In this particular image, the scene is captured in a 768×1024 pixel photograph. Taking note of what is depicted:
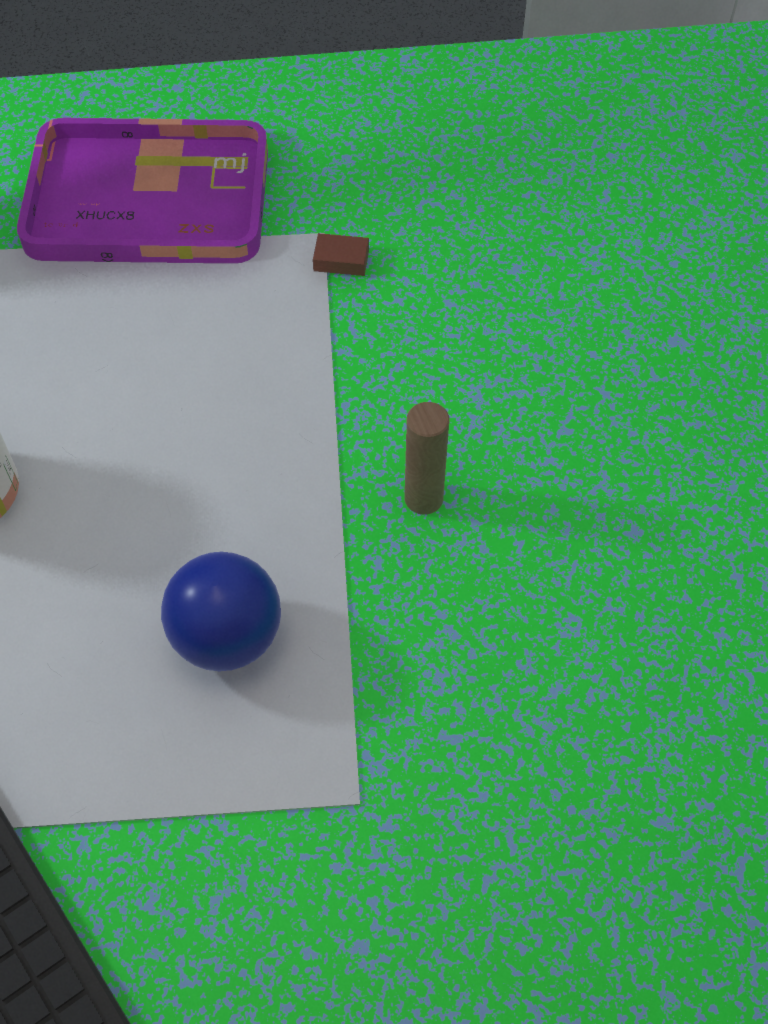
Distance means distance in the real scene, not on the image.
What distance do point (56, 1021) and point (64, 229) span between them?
1.752 ft

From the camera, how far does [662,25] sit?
75.91 inches

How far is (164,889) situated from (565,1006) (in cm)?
21.4

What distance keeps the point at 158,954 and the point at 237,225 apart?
49.9 cm

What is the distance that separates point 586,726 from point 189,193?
18.85 inches

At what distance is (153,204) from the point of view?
921 millimetres

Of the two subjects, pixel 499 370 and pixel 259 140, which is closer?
pixel 499 370

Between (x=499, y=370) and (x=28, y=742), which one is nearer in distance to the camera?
(x=28, y=742)

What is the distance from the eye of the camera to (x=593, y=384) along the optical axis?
84.5cm

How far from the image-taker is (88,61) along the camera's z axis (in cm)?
205.4

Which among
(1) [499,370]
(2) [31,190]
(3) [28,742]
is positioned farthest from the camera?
(2) [31,190]

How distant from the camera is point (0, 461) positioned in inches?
29.83

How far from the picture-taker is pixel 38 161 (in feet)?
3.030

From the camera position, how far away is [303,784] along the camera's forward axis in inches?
27.63

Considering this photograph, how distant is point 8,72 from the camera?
6.695ft

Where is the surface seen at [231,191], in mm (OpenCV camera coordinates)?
(-110, -231, 928)

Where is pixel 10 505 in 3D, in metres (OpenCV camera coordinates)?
(-0.228, -0.004, 0.786)
